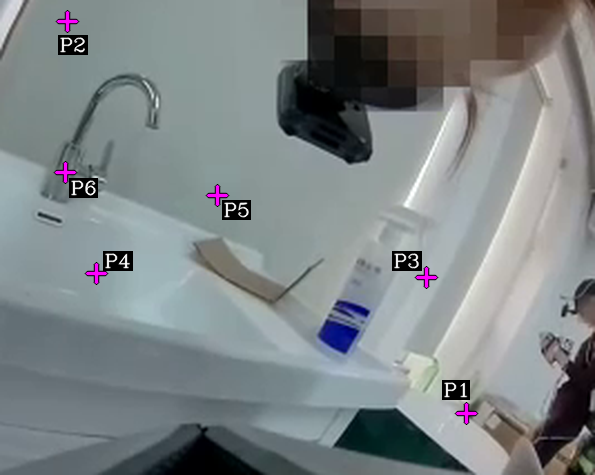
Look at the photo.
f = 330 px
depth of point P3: 5.0 ft
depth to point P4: 1.7 ft
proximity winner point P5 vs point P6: Point P6
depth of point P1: 8.6 ft
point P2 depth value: 1.9 ft
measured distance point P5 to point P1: 9.3 ft
